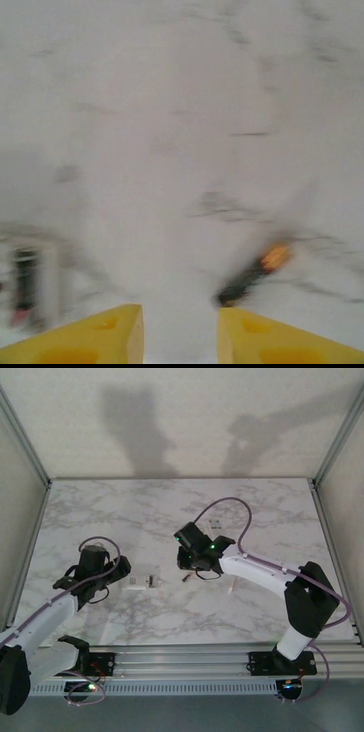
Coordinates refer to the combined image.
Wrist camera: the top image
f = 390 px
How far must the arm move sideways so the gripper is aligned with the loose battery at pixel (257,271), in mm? 36 mm right to line up with the loose battery at pixel (257,271).
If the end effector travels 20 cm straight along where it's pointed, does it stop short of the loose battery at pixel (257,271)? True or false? false
